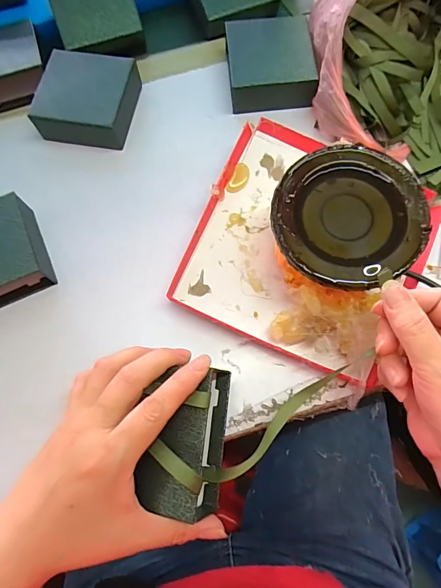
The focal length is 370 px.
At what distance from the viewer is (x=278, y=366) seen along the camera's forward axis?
1.074 feet

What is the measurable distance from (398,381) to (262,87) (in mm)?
316

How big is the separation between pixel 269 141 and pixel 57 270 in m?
0.247

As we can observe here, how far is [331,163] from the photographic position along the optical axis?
28.8cm

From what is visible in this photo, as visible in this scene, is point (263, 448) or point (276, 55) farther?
point (276, 55)

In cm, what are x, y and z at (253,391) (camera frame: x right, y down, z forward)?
(2.9, 8.5, 32.1)

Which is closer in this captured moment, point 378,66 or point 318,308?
point 318,308

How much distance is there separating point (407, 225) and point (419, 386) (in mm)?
120

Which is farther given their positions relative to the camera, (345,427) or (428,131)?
(345,427)

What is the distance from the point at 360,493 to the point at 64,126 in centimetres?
51.3

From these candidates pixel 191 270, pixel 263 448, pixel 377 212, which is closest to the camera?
pixel 263 448

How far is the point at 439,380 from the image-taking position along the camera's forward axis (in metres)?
0.219

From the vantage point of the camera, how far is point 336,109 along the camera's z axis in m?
0.365

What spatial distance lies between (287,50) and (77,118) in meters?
0.229

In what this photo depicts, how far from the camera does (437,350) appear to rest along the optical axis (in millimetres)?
223

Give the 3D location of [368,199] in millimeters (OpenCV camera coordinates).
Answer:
(116, -74, 287)

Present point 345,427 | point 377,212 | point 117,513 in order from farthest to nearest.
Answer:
point 345,427, point 377,212, point 117,513

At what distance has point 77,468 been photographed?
0.214 meters

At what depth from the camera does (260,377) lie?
32.4 centimetres

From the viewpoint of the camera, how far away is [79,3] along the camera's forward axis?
1.323 ft

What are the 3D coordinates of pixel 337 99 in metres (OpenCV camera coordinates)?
(0.116, -0.193, 0.362)

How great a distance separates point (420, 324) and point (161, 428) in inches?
6.87

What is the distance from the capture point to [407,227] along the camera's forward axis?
0.275 m
